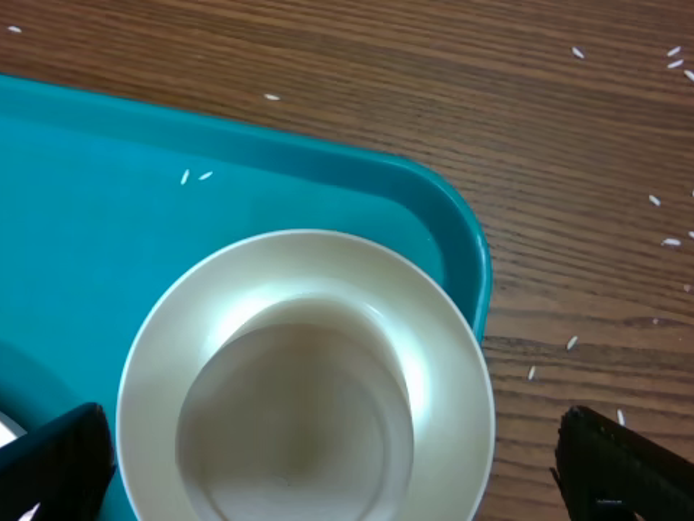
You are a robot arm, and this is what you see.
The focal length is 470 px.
- the spot at pixel (94, 86) depth (from camera): 214 millimeters.
- the spot at pixel (628, 87) camera distance: 214 millimeters.
- sensor-to-spot at pixel (490, 280) distance: 184 millimeters.
- the spot at pixel (12, 239) distance from viewpoint: 201 millimeters.
- the spot at pixel (525, 167) ↔ the spot at pixel (490, 280) distance: 60 millimeters.
- spatial distance the spot at pixel (12, 239) to the spot at pixel (302, 39): 159 millimeters.
